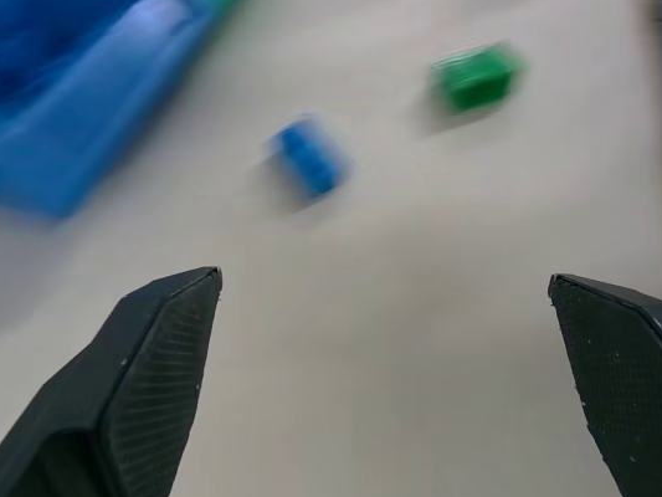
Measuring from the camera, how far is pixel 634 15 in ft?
0.79

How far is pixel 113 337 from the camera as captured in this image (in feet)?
0.22

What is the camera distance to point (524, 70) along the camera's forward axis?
0.22m

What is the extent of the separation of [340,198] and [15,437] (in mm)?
145

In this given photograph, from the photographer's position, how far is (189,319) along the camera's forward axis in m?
0.08

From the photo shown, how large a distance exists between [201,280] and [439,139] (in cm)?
14.1

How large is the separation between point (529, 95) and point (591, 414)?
0.17 meters

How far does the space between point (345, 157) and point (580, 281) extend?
128mm

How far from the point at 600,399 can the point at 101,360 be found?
0.08 meters

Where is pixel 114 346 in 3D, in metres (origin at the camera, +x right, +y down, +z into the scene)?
(-0.029, 0.013, 0.066)

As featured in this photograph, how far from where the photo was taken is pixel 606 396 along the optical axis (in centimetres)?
7.8

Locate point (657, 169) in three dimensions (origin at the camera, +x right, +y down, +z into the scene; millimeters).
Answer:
(122, -29, 176)

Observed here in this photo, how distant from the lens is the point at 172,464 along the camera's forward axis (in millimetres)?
74

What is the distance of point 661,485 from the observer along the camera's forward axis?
0.210ft

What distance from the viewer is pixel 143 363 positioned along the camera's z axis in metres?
0.07

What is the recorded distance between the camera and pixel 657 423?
65 millimetres

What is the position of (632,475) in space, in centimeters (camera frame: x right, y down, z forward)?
(4.5, 3.4, 7.0)
